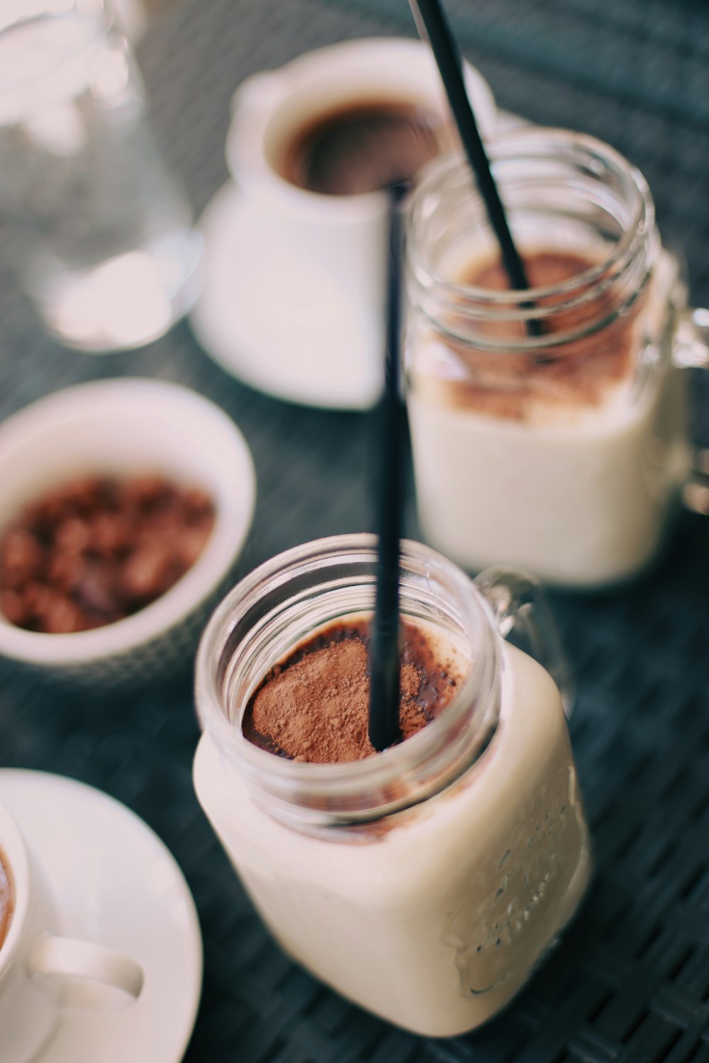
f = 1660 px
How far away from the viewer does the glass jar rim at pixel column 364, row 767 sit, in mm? About 360 millimeters from the camera.
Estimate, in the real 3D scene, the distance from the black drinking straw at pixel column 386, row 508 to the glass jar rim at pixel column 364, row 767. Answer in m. Approximately 0.058 meters.
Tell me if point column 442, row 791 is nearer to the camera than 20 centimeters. no
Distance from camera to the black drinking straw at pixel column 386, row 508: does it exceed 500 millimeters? no
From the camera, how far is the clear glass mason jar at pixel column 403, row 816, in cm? It's roughly 37.9 centimeters from the lens.
